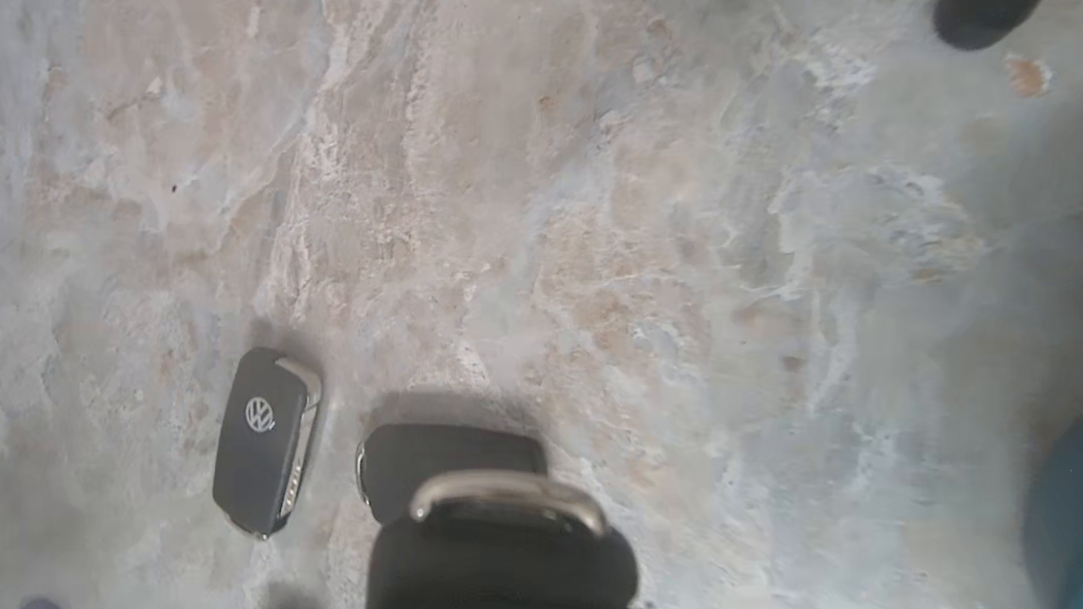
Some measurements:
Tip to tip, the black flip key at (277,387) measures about 0.069 m.
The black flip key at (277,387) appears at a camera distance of 0.257 m.
